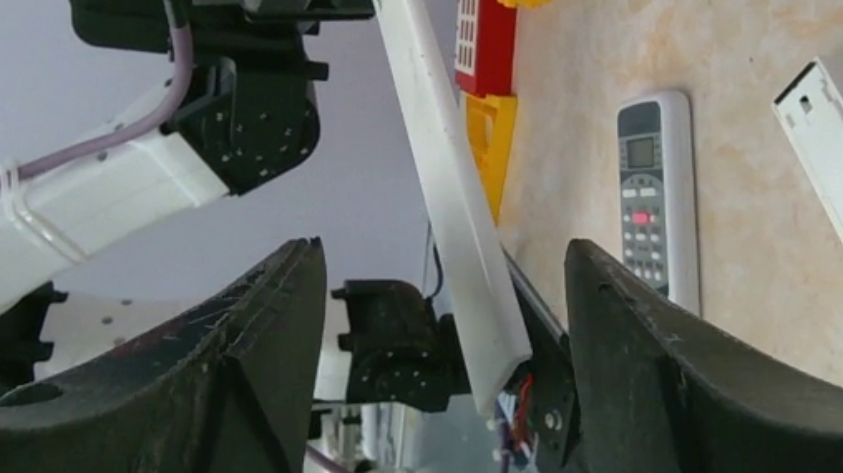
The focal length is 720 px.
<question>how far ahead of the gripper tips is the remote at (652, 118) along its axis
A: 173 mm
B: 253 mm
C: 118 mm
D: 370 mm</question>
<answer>A</answer>
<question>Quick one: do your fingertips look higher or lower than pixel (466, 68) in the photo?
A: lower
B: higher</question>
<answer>A</answer>
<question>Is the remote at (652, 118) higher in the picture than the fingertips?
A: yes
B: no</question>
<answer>A</answer>
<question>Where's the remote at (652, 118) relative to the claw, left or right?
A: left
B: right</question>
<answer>B</answer>
